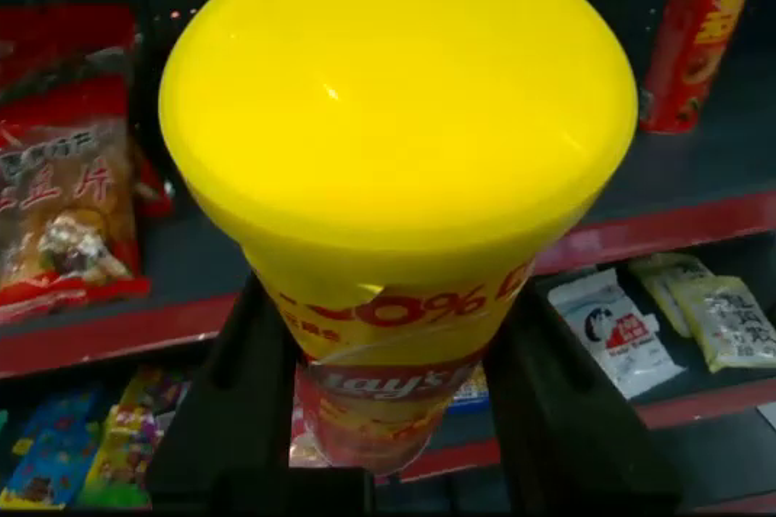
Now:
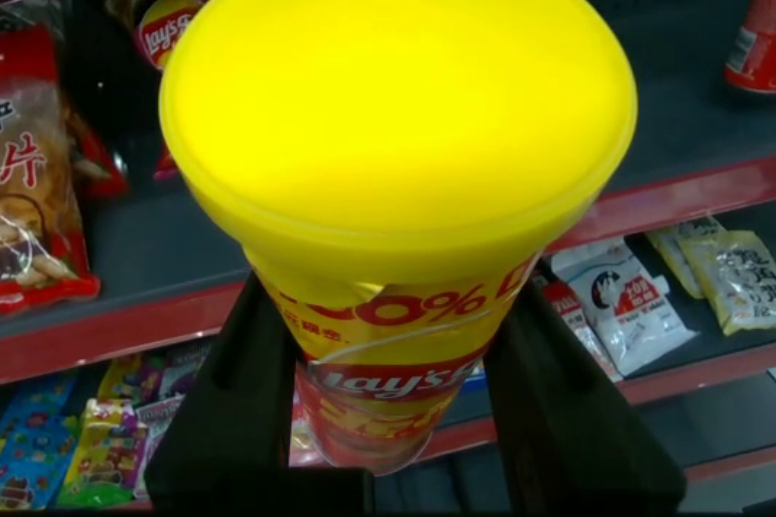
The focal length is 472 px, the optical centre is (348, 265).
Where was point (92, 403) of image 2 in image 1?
[114, 410]
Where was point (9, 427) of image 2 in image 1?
[36, 429]
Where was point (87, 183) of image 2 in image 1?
[142, 202]
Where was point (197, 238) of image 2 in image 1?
[235, 250]
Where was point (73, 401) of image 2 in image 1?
[98, 408]
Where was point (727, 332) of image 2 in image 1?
[713, 369]
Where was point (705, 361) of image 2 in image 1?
[695, 394]
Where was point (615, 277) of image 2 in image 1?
[608, 313]
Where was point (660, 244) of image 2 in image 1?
[651, 285]
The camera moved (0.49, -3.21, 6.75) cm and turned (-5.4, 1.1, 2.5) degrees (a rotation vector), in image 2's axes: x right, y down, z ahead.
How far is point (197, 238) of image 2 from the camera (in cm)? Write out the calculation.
Same point in image 1: (235, 250)
Lens distortion: small
Corrected for the turn = (235, 250) rotated by (5.4, -1.1, -2.5) degrees = (223, 210)
Disparity in y = 210 - 238 = -28 px
Pixels from centre = 210 - 265 = -55 px
Depth = (focal length * move down - pixels from centre * move ahead) / disparity = (472 * (-3.21) - (-55) * 6.75) / (-28) = (-1515.12 - (-371.25)) / (-28) = -1143.87 / (-28) = 40.9 cm
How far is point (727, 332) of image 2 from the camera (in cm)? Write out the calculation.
Same point in image 1: (713, 369)
Lens distortion: small
Corrected for the turn = (713, 369) rotated by (5.4, -1.1, -2.5) degrees = (697, 307)
Disparity in x = 697 - 727 = -30 px
Pixels from centre = 697 - 348 = 349 px
Depth = (focal length * move right - pixels from centre * move ahead) / disparity = (472 * 0.49 - 349 * 6.75) / (-30) = (231.28 - 2355.75) / (-30) = -2124.47 / (-30) = 70.8 cm
